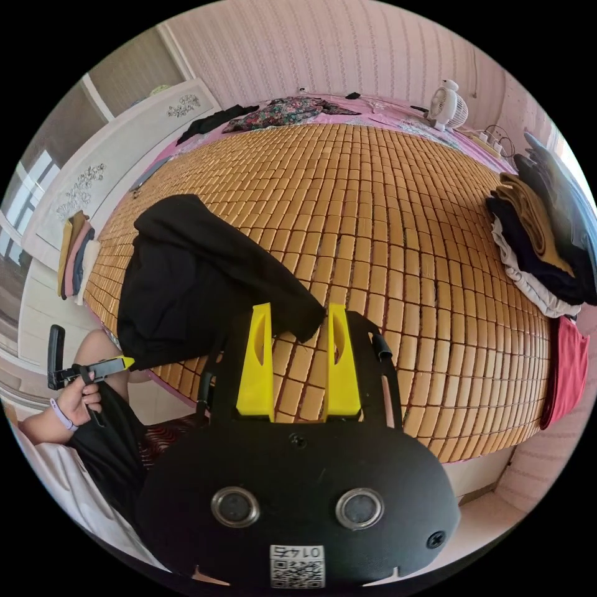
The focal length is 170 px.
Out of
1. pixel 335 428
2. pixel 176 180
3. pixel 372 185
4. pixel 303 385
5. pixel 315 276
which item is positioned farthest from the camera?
pixel 176 180

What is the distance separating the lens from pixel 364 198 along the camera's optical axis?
0.23 meters

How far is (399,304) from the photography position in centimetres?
17.5

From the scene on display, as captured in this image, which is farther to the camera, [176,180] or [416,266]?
[176,180]

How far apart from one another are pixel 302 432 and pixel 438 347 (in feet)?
0.60

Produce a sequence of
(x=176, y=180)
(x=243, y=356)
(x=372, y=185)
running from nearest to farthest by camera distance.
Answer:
(x=243, y=356)
(x=372, y=185)
(x=176, y=180)

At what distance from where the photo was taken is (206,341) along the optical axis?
0.19 metres

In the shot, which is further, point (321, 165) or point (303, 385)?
point (321, 165)

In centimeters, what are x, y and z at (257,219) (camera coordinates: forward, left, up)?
(25.2, 6.8, 13.4)

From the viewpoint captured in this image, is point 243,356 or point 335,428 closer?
point 335,428

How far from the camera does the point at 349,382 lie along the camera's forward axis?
66 mm

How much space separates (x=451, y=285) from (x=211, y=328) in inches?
12.01

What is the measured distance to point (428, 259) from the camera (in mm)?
185

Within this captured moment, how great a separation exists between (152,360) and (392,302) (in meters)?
0.33

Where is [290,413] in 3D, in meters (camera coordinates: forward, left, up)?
(0.158, 0.010, -0.110)

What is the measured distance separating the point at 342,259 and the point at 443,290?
13.2cm

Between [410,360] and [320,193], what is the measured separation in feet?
0.89

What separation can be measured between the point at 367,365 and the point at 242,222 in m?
0.27

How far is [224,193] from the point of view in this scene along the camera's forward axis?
29.8 cm

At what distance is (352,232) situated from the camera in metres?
0.21

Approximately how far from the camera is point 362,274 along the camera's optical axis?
191 millimetres

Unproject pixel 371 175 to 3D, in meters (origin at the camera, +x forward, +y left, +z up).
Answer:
(0.253, -0.131, 0.237)

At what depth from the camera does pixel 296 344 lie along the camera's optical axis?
18.0 cm
